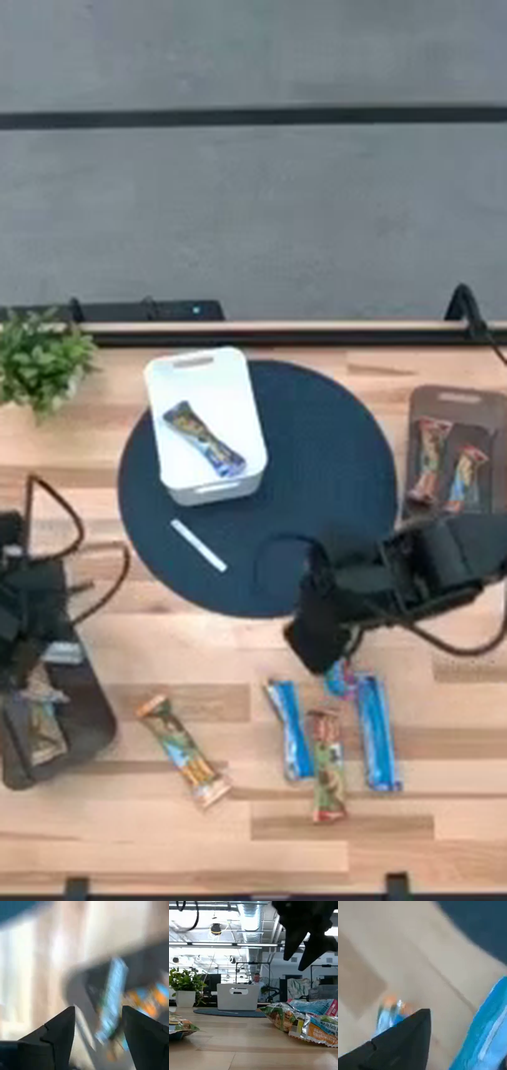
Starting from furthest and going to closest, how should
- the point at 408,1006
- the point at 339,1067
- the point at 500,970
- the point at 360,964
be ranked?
the point at 360,964 > the point at 408,1006 > the point at 500,970 > the point at 339,1067

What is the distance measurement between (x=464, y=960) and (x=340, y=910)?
13.5 centimetres

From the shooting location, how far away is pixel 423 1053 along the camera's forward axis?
0.314 feet

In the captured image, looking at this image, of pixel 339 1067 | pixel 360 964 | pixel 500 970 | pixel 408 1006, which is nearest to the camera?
pixel 339 1067

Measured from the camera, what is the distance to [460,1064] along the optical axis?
189mm

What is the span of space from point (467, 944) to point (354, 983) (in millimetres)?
117

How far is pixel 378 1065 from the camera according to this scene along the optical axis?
6.5cm

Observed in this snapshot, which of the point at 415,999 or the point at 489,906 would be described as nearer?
the point at 489,906

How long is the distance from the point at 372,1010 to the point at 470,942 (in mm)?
111

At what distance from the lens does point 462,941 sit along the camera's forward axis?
8.65 inches

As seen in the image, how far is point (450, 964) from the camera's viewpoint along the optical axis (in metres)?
0.224

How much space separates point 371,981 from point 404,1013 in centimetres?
5.4

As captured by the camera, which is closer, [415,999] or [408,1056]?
[408,1056]

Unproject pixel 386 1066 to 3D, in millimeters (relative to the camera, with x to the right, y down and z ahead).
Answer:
(-8, 20, 67)

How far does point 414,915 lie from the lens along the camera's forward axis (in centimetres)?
23.7

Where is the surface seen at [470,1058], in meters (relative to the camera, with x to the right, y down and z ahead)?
(0.035, 0.052, 0.183)

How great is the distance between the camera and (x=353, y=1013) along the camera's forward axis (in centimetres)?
26.3

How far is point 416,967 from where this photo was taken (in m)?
0.237

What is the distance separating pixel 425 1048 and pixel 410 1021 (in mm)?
12

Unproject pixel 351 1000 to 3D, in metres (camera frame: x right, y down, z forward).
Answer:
(-0.066, 0.014, 0.263)

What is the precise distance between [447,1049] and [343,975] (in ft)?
0.410

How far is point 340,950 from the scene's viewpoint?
267mm

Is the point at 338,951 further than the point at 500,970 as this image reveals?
Yes
